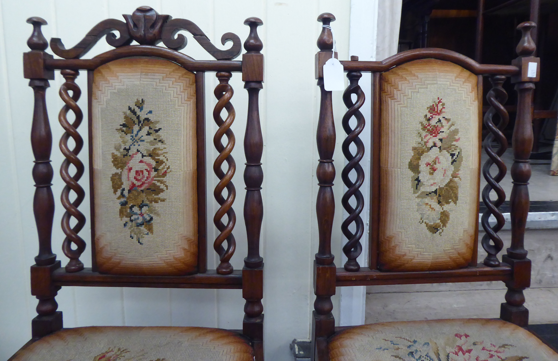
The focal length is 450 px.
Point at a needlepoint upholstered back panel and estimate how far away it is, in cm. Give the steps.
Location: (145, 167)
Edge pixels: (142, 58), (147, 274)
Span in pixels = sqrt((147 - 142)^2 + (274 - 58)^2) = 216 px
Real span ≈ 41.0 cm
Depth = focal length * real span / span in pixels = 450 * 41.0 / 216 = 85.4 cm
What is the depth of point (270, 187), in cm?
113.7
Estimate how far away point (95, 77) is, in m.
0.845
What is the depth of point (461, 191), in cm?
86.7
